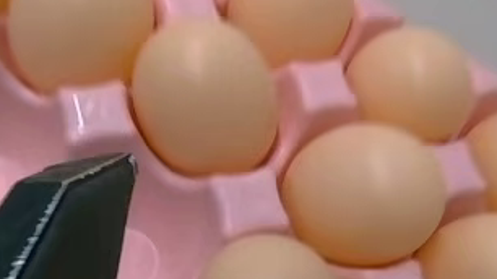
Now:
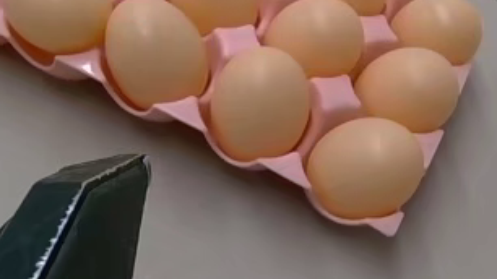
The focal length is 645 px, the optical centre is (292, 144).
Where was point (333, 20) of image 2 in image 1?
[401, 170]
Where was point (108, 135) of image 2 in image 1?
out of view
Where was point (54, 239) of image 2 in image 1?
on the gripper
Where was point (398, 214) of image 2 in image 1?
out of view
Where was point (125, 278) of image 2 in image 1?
on the gripper
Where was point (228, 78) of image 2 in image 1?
out of view
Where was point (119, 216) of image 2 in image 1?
on the gripper
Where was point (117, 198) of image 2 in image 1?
on the gripper
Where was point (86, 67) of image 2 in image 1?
out of view
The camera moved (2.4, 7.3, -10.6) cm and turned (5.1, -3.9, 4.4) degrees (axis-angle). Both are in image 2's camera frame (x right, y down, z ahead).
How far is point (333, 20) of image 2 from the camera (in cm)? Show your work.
Same point in image 1: (401, 170)
Lens distortion: small
Corrected for the turn = (401, 170) rotated by (-5.1, 3.9, -4.4) degrees = (452, 218)
Disparity in y = 218 - 20 = 198 px
Pixels from centre = 218 - 144 = 74 px
Depth = (focal length · move down - pixels from centre · move ahead) / disparity = (645 · 7.3 - 74 · (-10.6)) / 198 = (4708.5 - (-784.4)) / 198 = 5492.9 / 198 = 27.7 cm
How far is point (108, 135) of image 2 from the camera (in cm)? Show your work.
Same point in image 1: out of view, so can't triangulate
Estimated depth ≈ 26.4 cm
